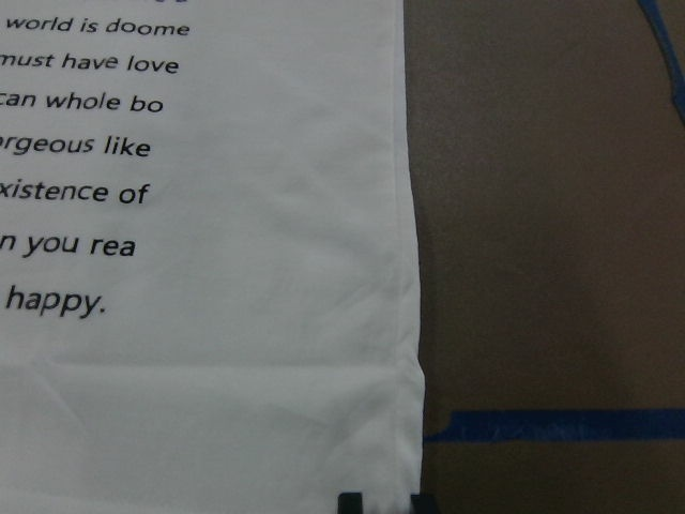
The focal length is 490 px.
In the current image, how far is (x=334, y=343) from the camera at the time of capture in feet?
0.572

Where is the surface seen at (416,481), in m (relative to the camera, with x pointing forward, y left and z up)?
(0.157, -0.023, -0.072)

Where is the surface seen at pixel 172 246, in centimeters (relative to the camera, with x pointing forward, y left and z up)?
(18.8, 6.5, 0.3)

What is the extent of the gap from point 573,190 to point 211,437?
16.8cm

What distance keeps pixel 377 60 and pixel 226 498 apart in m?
0.188

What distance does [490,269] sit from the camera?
0.618ft

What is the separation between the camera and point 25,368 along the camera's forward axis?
169 mm

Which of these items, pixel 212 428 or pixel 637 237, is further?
pixel 637 237

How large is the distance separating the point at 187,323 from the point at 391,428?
79 mm

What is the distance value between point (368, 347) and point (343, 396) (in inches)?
0.75

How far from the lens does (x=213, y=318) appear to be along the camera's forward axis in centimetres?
17.7

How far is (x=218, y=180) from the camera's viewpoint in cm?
20.0

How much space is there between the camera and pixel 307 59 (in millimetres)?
227

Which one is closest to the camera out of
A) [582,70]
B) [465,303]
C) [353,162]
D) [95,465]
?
[95,465]

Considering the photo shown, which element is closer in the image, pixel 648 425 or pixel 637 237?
pixel 648 425

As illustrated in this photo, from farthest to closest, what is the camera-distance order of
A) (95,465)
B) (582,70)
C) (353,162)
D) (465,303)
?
(582,70) > (353,162) > (465,303) > (95,465)

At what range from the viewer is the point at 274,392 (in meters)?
0.168

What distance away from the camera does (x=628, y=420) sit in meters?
0.168

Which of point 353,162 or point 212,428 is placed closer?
point 212,428

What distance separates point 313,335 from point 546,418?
3.31 inches

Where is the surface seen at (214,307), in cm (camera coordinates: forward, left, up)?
(17.9, 4.7, -1.9)

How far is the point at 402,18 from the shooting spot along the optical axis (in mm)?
240

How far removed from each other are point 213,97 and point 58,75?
0.071 m
